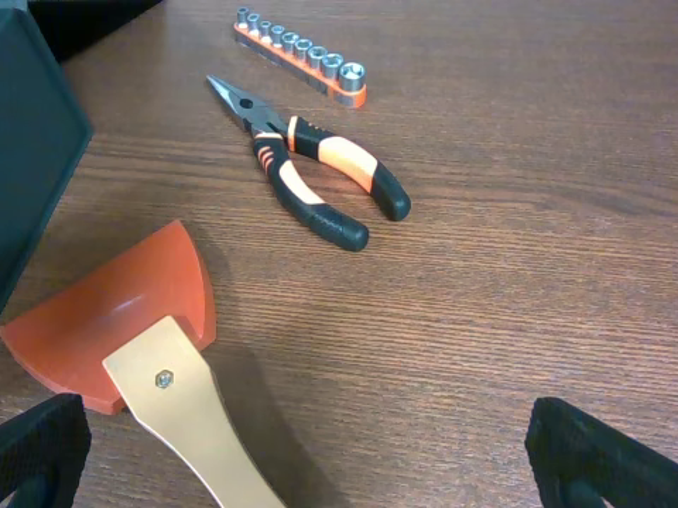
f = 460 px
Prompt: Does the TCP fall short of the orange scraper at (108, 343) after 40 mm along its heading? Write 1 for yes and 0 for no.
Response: 1

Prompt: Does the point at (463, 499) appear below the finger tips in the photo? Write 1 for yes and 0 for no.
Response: 1.

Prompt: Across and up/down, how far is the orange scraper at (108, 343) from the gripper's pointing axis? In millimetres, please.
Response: The gripper should go 88 mm left and 49 mm down.

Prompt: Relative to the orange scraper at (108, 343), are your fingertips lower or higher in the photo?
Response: In the photo, the fingertips appear lower than the orange scraper at (108, 343).

